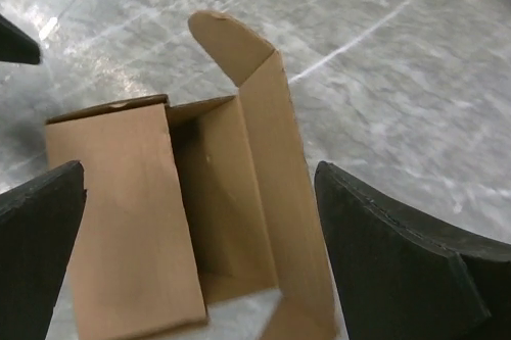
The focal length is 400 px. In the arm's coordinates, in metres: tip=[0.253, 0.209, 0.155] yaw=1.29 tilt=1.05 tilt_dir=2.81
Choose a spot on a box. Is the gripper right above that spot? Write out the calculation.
Box: pixel (199, 186)
Where the gripper would land: (191, 180)
Gap right in the image ≈ 0.005 m
Gap up in the image ≈ -0.004 m
Image right, in the arm's axes = (cos(yaw), sin(yaw)) = (cos(1.29), sin(1.29)) = (0.277, 0.961)
Image up, in the arm's axes = (-sin(yaw), cos(yaw)) = (-0.961, 0.277)
Move = gap right × image right + gap up × image up = 0.005 × (0.277, 0.961) + (-0.004) × (-0.961, 0.277) = (0.005, 0.004) m
New position = tip + move = (0.253, 0.209) + (0.005, 0.004) = (0.258, 0.213) m
Distance to move = √(0.005² + 0.004²) = 0.006 m
Lined up (within 0.02 m)? 0.006 < 0.02, so yes
